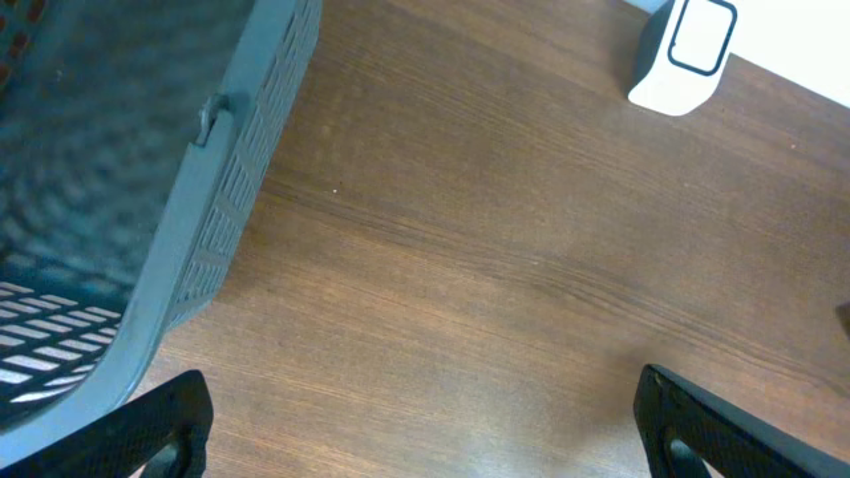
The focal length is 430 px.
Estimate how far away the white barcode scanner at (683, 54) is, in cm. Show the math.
True size ≈ 10.3 cm
Opposite edges: (639, 44), (724, 64)
Size in the image = √((724 − 639)² + (64 − 44)²) = 87 px
Depth = focal length × true size ÷ size in the image = 430 × 10.3 ÷ 87 = 50.9 cm
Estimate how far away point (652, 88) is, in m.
0.540
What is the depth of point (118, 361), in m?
0.187
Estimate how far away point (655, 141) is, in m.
0.574
